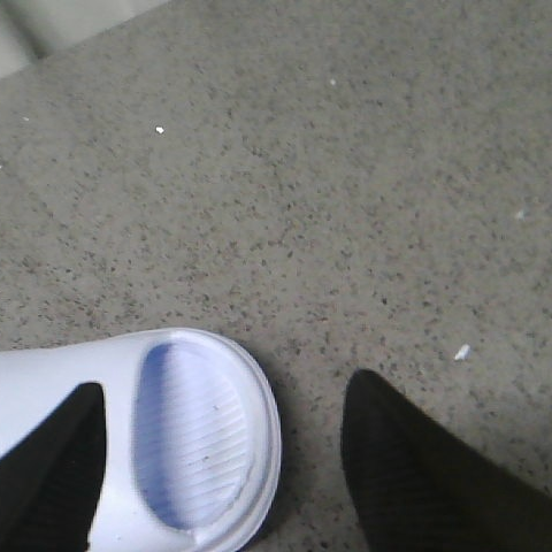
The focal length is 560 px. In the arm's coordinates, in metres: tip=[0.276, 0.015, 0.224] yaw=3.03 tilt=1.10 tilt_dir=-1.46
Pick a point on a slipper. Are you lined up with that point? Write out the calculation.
Slipper: at (10, 403)
Where the gripper would land if lowered straight down: (354, 539)
Error right in the picture ≈ -0.112 m
Error up in the picture ≈ 0.050 m
Picture right, in the arm's axes = (cos(yaw), sin(yaw)) = (cos(3.03), sin(3.03)) = (-0.994, 0.111)
Picture up, in the arm's axes = (-sin(yaw), cos(yaw)) = (-0.111, -0.994)
Move = error right × picture right + error up × picture up = -0.112 × (-0.994, 0.111) + 0.050 × (-0.111, -0.994) = (0.106, -0.062) m
New position = tip + move = (0.276, 0.015) + (0.106, -0.062) = (0.382, -0.047) m
Length of the move = √(0.106² + (-0.062)²) = 0.123 m
Lined up (within 0.02 m)? 0.123 ≥ 0.02, so no
